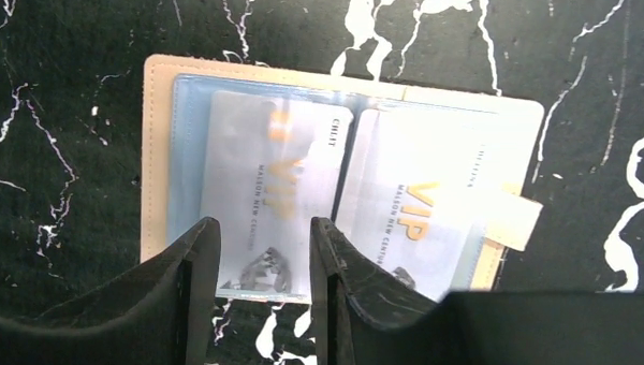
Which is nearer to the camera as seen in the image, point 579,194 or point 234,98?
point 234,98

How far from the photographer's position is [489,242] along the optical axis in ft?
0.662

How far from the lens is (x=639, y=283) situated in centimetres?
23.1

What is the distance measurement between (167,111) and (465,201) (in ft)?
0.413

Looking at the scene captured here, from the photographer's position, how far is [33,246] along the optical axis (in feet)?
0.655

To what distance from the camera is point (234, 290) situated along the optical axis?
0.205 meters

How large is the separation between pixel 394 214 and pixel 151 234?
10.5cm

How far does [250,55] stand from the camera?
17.9 cm

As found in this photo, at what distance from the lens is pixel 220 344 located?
0.225m

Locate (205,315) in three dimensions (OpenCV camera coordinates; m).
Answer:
(-0.031, 0.035, 0.123)

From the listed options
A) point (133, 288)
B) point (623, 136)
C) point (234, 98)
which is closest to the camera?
point (133, 288)

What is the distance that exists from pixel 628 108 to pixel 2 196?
0.876 feet

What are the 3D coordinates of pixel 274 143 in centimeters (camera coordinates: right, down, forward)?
(-1.9, -1.5, 18.3)

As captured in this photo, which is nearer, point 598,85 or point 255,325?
point 598,85

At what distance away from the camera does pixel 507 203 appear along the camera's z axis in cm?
19.7

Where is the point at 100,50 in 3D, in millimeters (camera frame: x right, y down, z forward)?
(-86, -51, 173)

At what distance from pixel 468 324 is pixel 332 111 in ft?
0.494

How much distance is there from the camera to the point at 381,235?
7.80 inches

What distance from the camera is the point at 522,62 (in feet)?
0.621

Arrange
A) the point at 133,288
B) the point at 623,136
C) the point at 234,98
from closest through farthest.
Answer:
the point at 133,288
the point at 234,98
the point at 623,136

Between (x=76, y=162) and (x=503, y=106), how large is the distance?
0.178m

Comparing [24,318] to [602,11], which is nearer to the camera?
[602,11]
